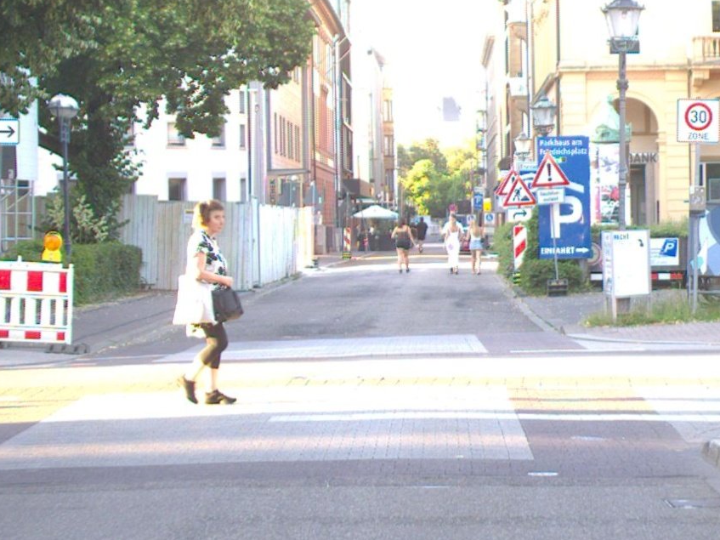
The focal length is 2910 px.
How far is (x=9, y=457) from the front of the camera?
20059mm

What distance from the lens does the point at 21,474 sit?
18.7m

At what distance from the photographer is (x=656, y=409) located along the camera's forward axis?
77.2ft

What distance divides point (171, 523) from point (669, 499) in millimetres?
3083

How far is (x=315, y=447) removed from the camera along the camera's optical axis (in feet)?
65.8

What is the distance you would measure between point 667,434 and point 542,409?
7.42ft

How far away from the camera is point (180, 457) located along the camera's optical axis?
1982 cm

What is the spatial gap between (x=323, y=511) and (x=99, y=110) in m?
37.4

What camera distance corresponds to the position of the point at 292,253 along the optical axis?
2898 inches

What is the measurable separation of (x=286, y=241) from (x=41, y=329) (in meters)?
35.8

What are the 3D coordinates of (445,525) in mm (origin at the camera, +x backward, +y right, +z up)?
(-15329, 445, -1336)

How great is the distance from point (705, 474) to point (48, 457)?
4.63 meters

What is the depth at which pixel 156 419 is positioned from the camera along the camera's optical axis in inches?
905

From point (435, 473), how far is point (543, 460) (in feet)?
3.94

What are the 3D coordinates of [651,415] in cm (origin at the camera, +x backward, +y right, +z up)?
(-2295, 230, -114)

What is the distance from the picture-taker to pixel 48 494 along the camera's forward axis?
17.4 metres

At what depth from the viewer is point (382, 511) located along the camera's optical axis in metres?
16.1

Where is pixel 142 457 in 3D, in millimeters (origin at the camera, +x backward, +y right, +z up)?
(-19905, -1477, -1265)
